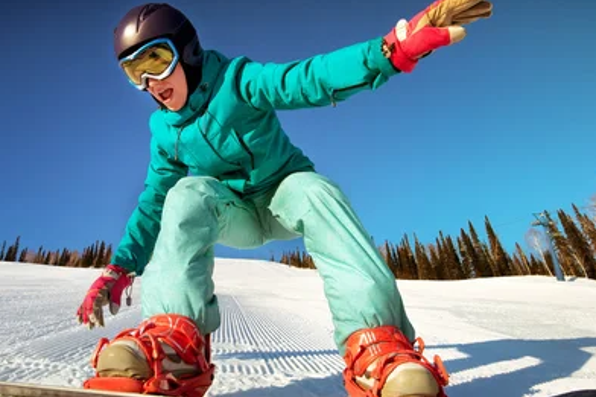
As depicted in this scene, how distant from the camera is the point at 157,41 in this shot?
4.78 ft

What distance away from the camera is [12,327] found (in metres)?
2.03

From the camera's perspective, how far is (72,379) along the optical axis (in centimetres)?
123

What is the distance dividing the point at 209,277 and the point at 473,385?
1.19 m

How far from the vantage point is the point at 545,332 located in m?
3.17

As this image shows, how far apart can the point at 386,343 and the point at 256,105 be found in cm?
101

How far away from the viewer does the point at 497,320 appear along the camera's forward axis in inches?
156

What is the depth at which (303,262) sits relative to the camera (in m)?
45.1

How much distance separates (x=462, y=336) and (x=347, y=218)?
219 centimetres

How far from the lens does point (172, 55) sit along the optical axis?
1504mm

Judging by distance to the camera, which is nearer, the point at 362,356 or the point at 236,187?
the point at 362,356

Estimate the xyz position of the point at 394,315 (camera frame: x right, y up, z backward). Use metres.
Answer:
(0.29, -0.35, -1.19)

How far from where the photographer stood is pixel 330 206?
4.56ft

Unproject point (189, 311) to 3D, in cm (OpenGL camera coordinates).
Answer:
(-35, -35, -116)

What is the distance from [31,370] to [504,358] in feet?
7.47

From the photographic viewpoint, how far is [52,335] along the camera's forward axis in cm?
194

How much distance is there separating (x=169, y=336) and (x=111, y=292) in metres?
0.65

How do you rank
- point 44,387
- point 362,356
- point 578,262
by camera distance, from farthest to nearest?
point 578,262
point 362,356
point 44,387

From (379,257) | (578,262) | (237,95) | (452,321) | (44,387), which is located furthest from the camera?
(578,262)

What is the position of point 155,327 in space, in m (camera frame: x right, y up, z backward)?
(-0.43, -0.38, -1.10)

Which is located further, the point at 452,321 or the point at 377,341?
the point at 452,321

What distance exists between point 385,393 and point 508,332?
8.91 ft
